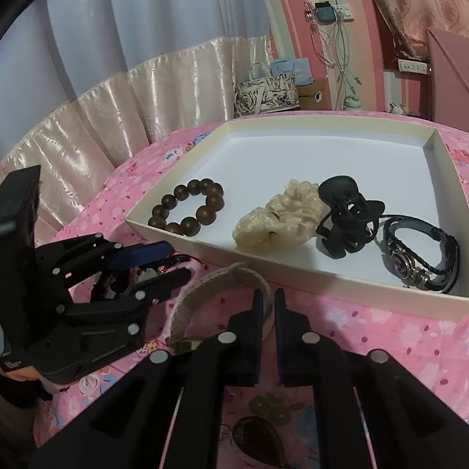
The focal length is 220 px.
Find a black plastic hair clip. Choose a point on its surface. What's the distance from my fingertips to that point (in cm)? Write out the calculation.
Where the fingertips would meet: pixel (268, 298), depth ≈ 12.9 cm
Black plastic hair clip: pixel (351, 214), depth ≈ 13.3 cm
Ahead = object depth - fingertip depth = 13.3 - 12.9 = 0.4 cm
Right of the fingertips ≈ 5.3 cm
Down from the fingertips ≈ -5.1 cm
Total distance = √(ahead² + right² + down²) = √(0.4² + 5.3² + (-5.1)²) = 7.4 cm
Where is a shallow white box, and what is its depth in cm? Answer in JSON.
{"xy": [399, 163], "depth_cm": 21.4}
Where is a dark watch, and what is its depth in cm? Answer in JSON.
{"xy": [403, 259], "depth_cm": 12.5}
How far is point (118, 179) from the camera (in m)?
0.393
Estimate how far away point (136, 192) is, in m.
0.303
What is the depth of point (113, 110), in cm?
38.0
